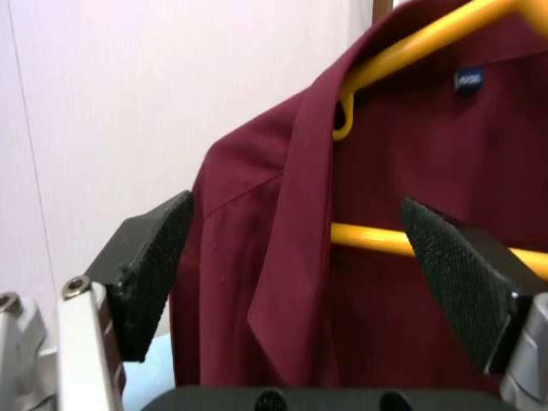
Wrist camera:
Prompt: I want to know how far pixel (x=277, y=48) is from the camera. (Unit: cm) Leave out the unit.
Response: 61.2

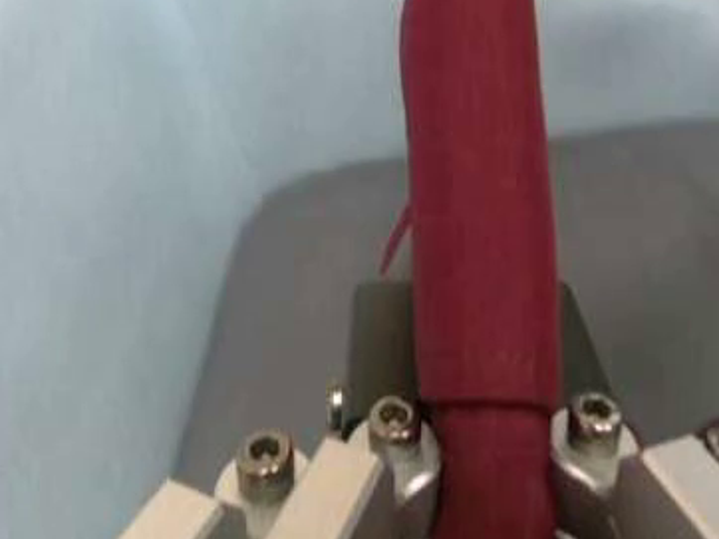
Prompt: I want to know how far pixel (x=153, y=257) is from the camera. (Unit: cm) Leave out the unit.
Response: 64.3

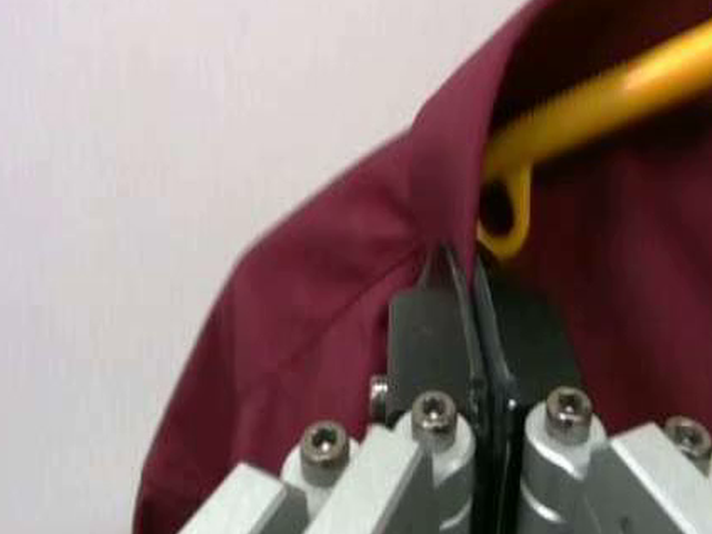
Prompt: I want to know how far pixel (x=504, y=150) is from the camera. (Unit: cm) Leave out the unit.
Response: 15.3

